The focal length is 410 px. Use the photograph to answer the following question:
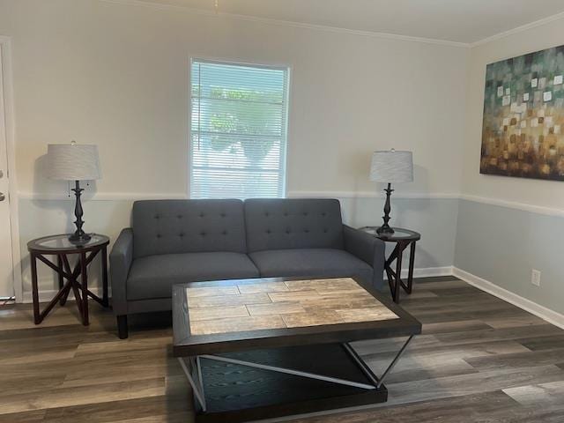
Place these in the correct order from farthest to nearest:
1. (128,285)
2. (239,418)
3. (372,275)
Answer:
(372,275) → (128,285) → (239,418)

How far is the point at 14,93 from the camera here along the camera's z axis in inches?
119

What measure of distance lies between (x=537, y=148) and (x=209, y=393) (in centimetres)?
303

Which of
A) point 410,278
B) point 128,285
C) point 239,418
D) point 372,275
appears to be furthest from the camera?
point 410,278

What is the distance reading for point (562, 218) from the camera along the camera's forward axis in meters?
3.12

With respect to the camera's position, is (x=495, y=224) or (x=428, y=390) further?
(x=495, y=224)

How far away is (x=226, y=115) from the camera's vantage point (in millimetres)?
3525

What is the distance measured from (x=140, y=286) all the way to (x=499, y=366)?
2271mm

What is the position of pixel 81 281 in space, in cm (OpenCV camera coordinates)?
(-148, 52, 307)

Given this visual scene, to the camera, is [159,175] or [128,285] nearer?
[128,285]

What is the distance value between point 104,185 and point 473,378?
2923 mm

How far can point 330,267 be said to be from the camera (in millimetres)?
3004

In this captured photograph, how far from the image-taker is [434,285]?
394 centimetres

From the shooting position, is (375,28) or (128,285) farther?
(375,28)

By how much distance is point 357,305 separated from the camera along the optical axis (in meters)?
2.20

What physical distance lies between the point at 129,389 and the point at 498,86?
146 inches

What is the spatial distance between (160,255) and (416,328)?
1.96m

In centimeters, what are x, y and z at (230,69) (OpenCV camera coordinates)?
(-43, -120, 349)

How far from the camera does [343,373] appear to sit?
226 cm

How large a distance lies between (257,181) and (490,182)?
2.15m

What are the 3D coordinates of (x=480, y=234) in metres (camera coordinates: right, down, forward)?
(1.89, 0.22, 3.95)

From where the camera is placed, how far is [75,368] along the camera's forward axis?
7.69ft

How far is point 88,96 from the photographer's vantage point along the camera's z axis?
125 inches
